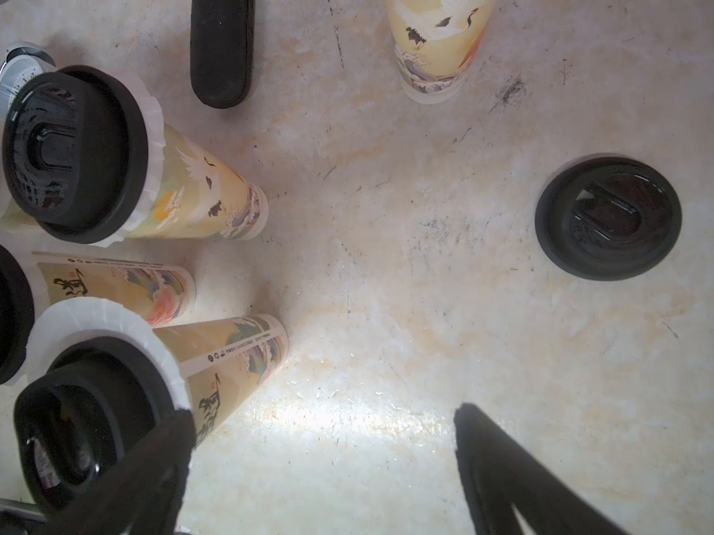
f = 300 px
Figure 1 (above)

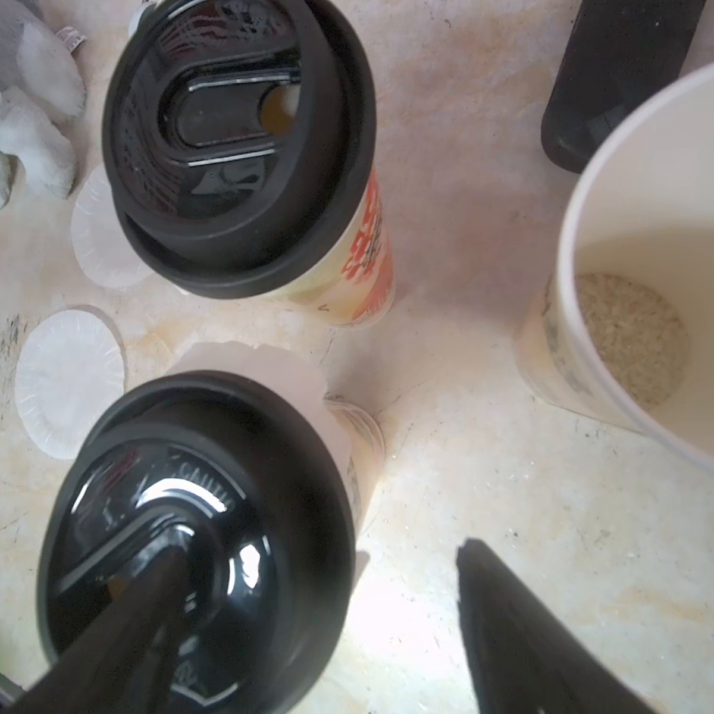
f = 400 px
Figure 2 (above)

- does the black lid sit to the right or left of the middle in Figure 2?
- Left
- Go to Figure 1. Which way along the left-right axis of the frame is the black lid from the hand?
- Left
